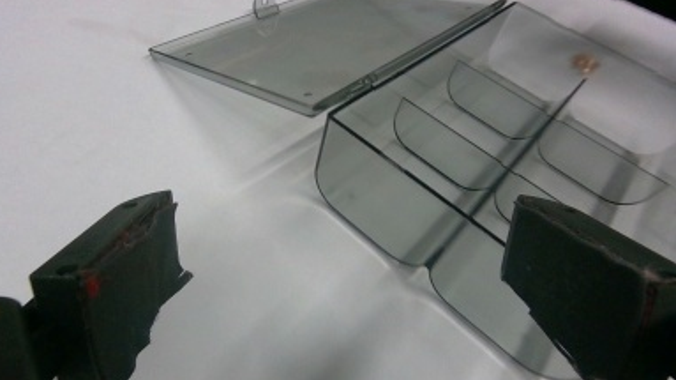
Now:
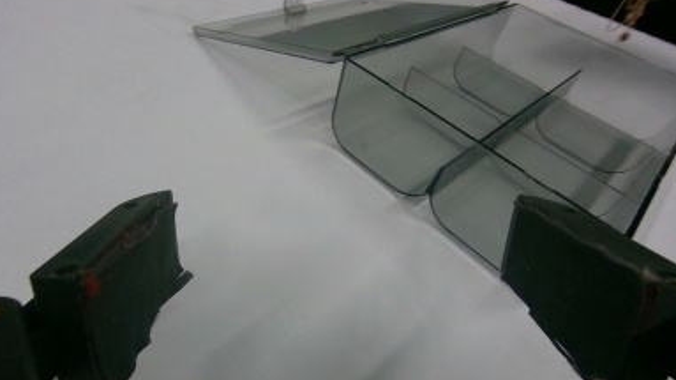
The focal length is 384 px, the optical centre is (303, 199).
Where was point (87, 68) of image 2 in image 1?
[25, 118]
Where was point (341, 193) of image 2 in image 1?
[330, 265]
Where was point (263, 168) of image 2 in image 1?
[240, 241]
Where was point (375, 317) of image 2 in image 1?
out of view
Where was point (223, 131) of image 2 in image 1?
[191, 194]
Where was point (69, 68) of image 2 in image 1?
[4, 120]
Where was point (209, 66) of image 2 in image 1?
[170, 101]
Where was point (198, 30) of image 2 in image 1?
[157, 55]
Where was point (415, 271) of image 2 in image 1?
[416, 362]
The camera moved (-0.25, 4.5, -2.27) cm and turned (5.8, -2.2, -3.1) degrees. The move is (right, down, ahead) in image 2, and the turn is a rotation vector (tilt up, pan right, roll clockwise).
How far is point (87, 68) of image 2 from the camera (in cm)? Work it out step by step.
In image 1: (25, 118)
Lens distortion: small
With the camera's turn undone = (25, 118) rotated by (-5.8, 2.2, 3.1) degrees = (55, 146)
Parallax in y = 146 - 68 = 78 px
Pixels from centre = 146 - 199 = -53 px
Depth = (focal length * move down - pixels from centre * move ahead) / parallax = (384 * 4.5 - (-53) * (-2.27)) / 78 = (1728 - 120.31) / 78 = 1607.69 / 78 = 20.6 cm
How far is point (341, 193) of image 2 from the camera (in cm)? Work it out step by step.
In image 1: (330, 265)
Lens distortion: small
With the camera's turn undone = (330, 265) rotated by (-5.8, 2.2, 3.1) degrees = (341, 308)
Parallax in y = 308 - 193 = 115 px
Pixels from centre = 308 - 199 = 109 px
Depth = (focal length * move down - pixels from centre * move ahead) / parallax = (384 * 4.5 - 109 * (-2.27)) / 115 = (1728 - (-247.43)) / 115 = 1975.43 / 115 = 17.2 cm
